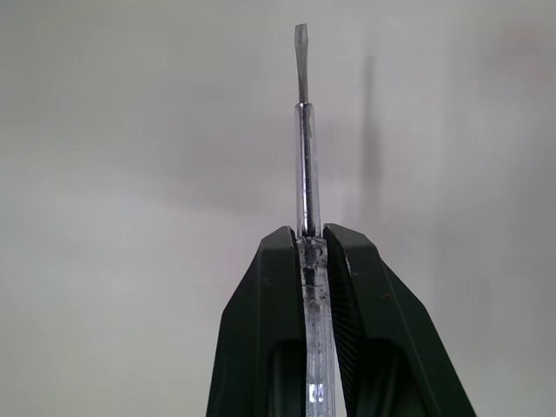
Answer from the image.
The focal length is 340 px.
the point at (384, 32) distance from viewpoint: 133 mm.
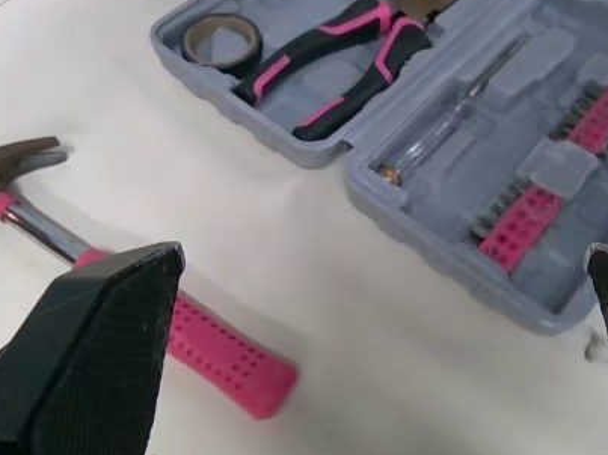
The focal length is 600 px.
the pliers at (365, 26) distance from viewpoint: 313 mm.
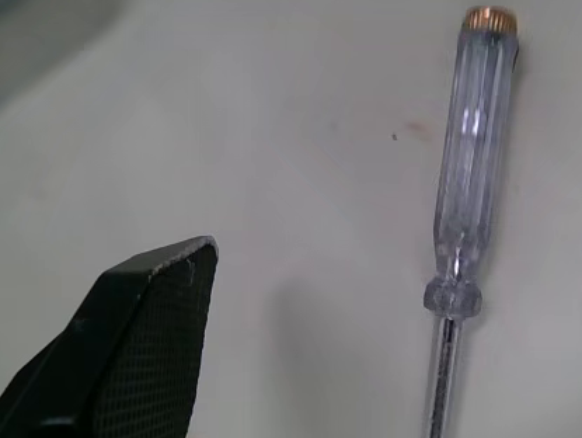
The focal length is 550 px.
the point at (505, 348) distance from viewpoint: 120 mm.
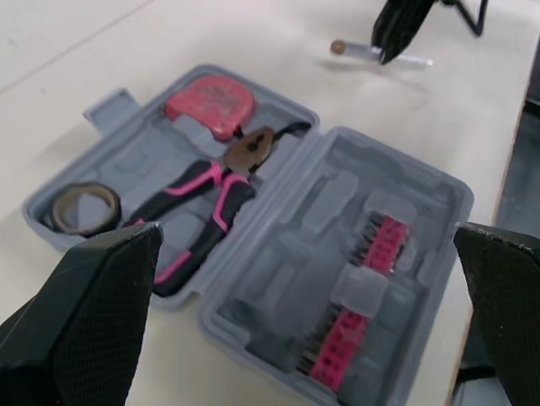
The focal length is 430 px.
the point at (241, 226) distance from viewpoint: 274 mm.
